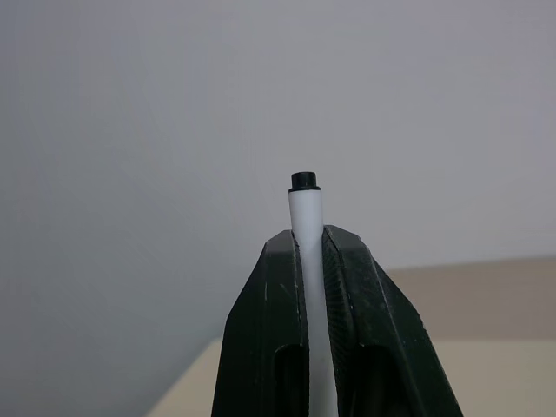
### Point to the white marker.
x=306, y=204

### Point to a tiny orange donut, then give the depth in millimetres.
Not found

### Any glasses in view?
No

